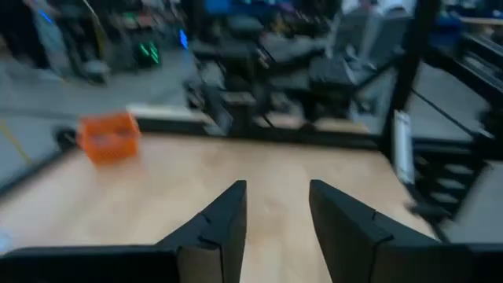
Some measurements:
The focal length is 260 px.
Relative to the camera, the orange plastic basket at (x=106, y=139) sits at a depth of 52.7 cm.
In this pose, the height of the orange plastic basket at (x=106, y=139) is 5.0 cm.
